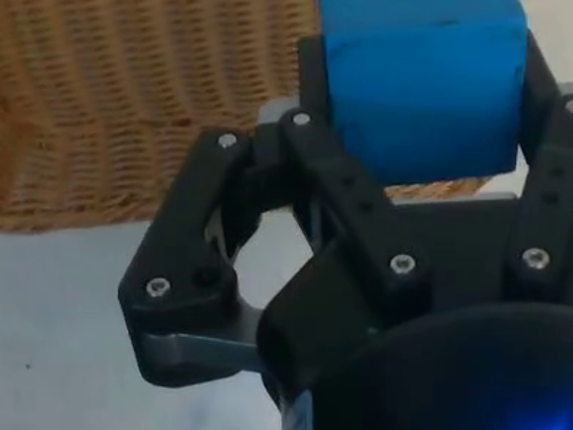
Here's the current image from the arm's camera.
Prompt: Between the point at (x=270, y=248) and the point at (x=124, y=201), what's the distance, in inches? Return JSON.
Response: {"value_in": 4.9}

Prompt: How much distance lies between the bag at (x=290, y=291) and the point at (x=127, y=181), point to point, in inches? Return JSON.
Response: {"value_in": null}

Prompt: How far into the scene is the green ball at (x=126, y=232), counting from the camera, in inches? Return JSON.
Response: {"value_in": null}

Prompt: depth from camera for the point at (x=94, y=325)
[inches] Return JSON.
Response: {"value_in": 24.0}

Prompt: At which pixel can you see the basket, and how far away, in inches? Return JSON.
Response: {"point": [32, 193], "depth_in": 19.0}

